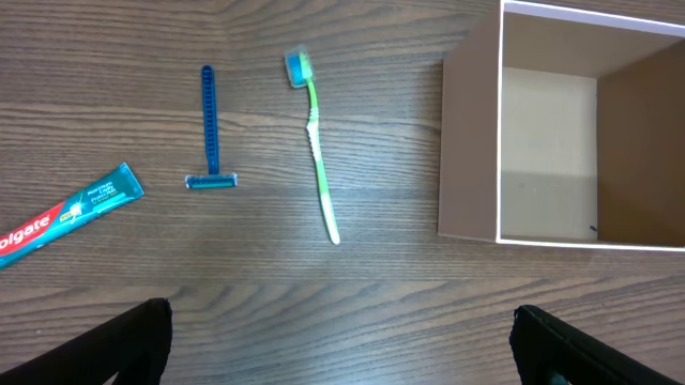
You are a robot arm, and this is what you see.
Are the gripper and the green toothbrush aligned to within 28 mm? Write 1 for yes and 0 for no. -> 0
Relative to the hand, does the toothpaste tube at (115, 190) fall on the left or right? -> left
In 3D, how far are the fingertips from the blue razor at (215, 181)? -> 243 mm
The toothpaste tube: how far in front of the fingers, along the direction the hand points? -> 196 mm
Does the TCP fall short of the green toothbrush after 500 mm along its heading? Write 1 for yes and 0 for no. -> 0
